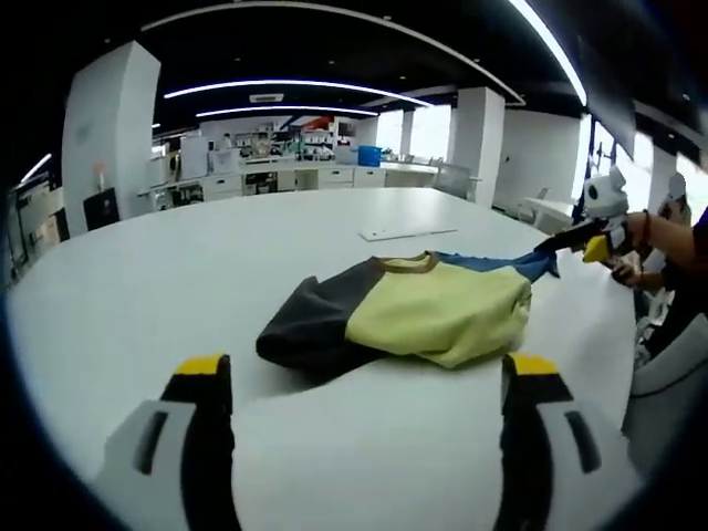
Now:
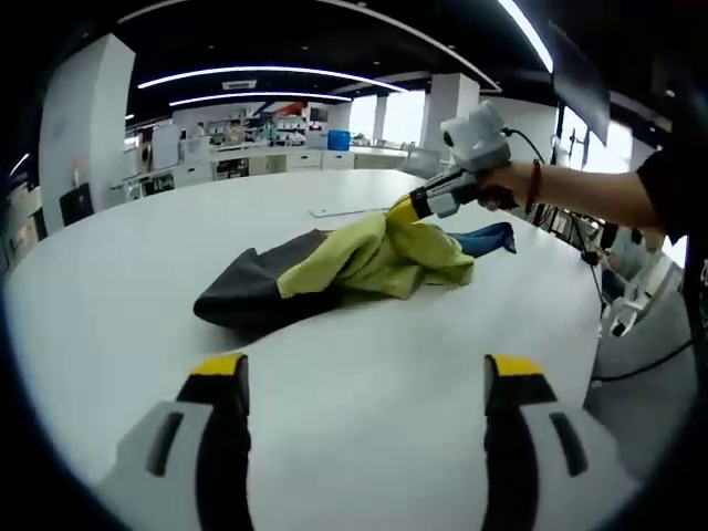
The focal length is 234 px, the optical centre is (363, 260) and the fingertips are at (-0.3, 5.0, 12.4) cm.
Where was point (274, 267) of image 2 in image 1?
[337, 298]
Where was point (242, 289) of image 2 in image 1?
[307, 324]
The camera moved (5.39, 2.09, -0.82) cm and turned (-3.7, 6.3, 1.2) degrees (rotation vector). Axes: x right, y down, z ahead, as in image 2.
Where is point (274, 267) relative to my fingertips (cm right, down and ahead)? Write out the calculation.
Same point in image 1: (337, 298)
Lens distortion: too large to triangulate
Depth ~ 31.2 cm
Right of the camera ~ -12.4 cm
Down from the camera ~ 1.0 cm
From the fingertips = (right, down, depth) - fingertips = (-12.4, 1.0, 31.2) - (-0.3, 5.0, 12.4) = (-12.1, -4.0, 18.8) cm
Between the fingers? no
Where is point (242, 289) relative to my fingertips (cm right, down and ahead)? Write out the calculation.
Same point in image 1: (307, 324)
Lens distortion: too large to triangulate
Depth ~ 23.0 cm
Right of the camera ~ -13.1 cm
Down from the camera ~ 3.2 cm
From the fingertips = (right, down, depth) - fingertips = (-13.1, 3.2, 23.0) - (-0.3, 5.0, 12.4) = (-12.8, -1.8, 10.6) cm
Between the fingers? no
